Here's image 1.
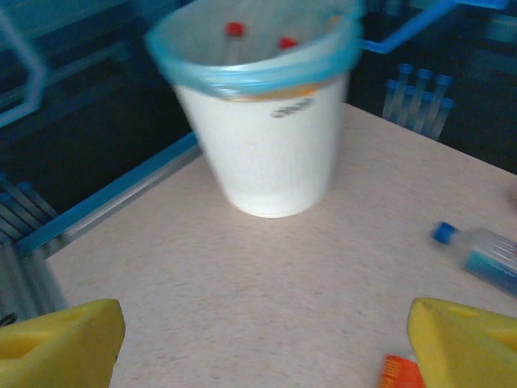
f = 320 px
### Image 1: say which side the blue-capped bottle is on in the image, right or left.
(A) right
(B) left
(A)

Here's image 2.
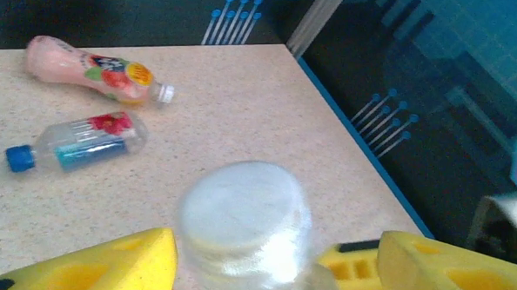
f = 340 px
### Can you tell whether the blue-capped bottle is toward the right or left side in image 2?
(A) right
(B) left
(B)

